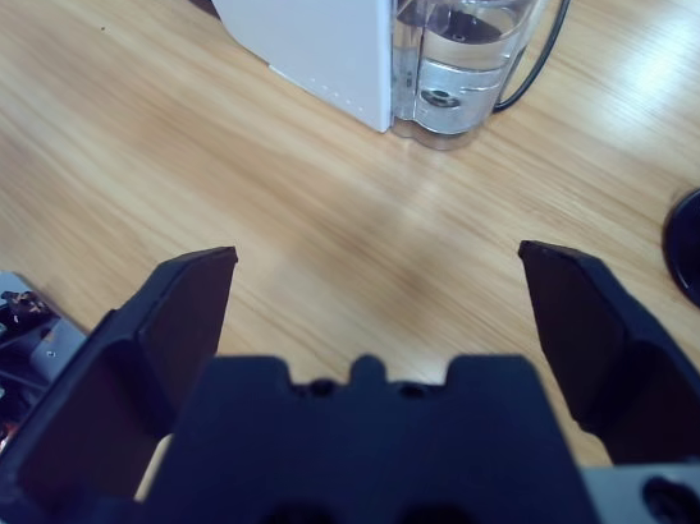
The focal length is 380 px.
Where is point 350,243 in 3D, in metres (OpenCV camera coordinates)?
(0.000, -0.015, 0.303)

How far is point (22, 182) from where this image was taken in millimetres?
341

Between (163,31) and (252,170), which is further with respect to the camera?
(163,31)

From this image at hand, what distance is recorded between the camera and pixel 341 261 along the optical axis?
0.985 feet

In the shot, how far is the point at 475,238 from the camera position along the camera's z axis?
11.60 inches

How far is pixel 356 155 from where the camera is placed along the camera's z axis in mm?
319

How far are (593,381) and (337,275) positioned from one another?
0.227 m

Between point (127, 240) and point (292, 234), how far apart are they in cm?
13.6

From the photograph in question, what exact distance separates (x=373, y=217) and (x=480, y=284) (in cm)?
9.9

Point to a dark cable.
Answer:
[553,36]

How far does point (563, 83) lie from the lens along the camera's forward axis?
0.317 m

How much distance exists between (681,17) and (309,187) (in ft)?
1.203

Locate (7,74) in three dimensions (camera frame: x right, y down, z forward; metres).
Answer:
(-0.331, -0.181, 0.371)

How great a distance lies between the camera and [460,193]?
0.997 feet

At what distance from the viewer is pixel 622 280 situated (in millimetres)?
277

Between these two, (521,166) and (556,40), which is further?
(556,40)

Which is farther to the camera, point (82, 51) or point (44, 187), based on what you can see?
point (82, 51)

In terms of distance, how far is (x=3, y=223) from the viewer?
0.334m
